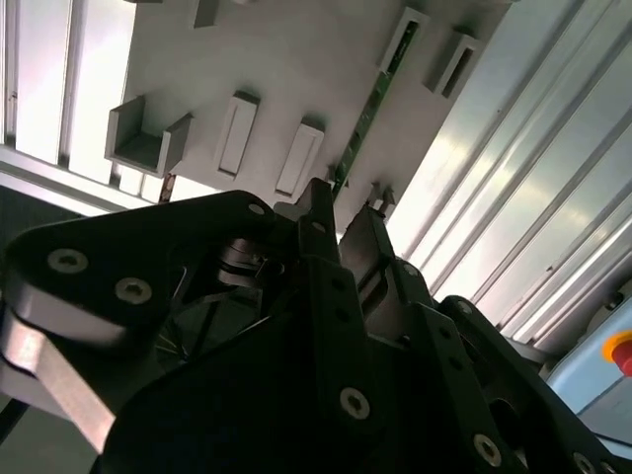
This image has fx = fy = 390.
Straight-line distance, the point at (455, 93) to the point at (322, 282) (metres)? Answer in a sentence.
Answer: The distance from the point at (455, 93) to the point at (322, 282) is 0.193 metres.
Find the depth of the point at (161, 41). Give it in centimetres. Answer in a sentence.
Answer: The point at (161, 41) appears at a camera distance of 24.4 centimetres.
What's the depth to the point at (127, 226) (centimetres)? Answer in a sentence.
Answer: Relative to the camera, the point at (127, 226) sits at a depth of 8.2 centimetres.
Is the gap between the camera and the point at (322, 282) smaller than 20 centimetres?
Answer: yes
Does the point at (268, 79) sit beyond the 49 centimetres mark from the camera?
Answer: no
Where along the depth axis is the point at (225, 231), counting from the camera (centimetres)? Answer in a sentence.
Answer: The distance from the camera to the point at (225, 231) is 9.7 centimetres.
